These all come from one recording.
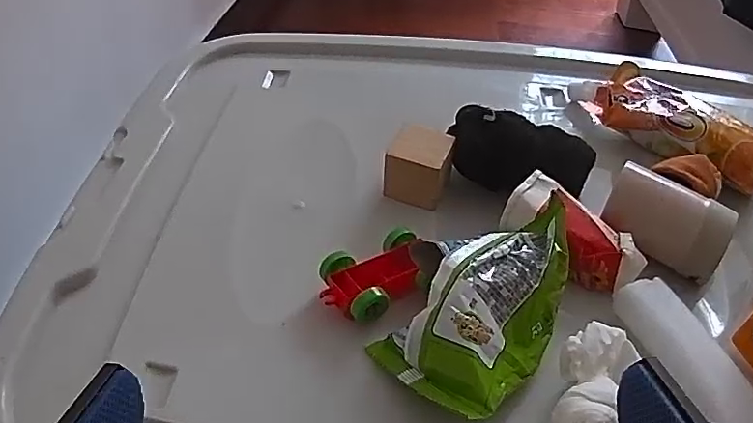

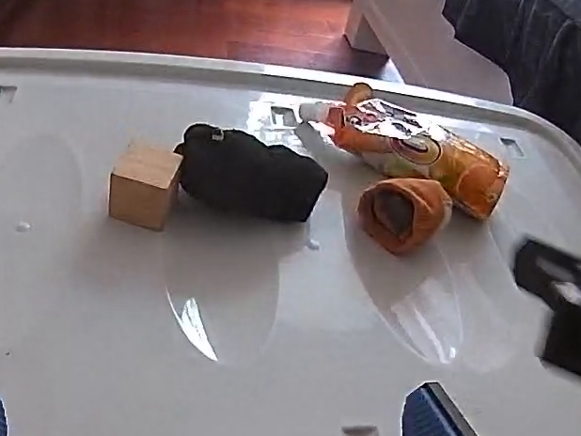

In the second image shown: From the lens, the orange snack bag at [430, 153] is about 15.1 in away.
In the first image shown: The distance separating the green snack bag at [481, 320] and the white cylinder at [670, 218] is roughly 5.5 in.
